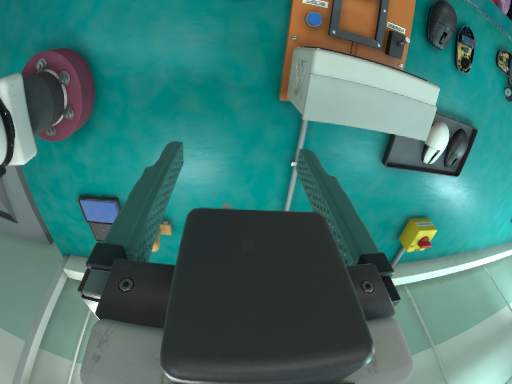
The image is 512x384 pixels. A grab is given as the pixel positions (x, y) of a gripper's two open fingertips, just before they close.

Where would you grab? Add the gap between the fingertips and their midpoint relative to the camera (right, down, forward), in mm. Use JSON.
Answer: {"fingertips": [[452, 45], [475, 53]], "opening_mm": 85, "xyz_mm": [434, -297, 300]}

